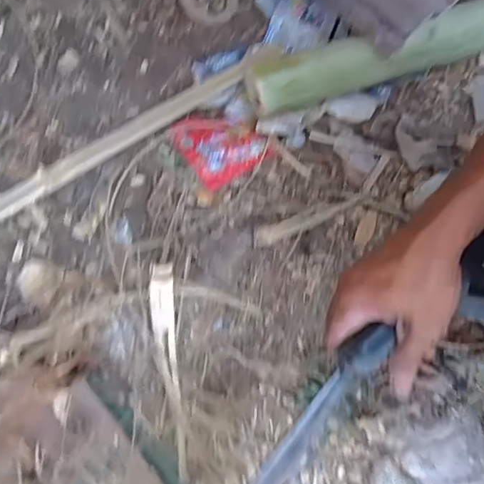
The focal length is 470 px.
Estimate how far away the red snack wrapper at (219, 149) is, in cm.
53.5
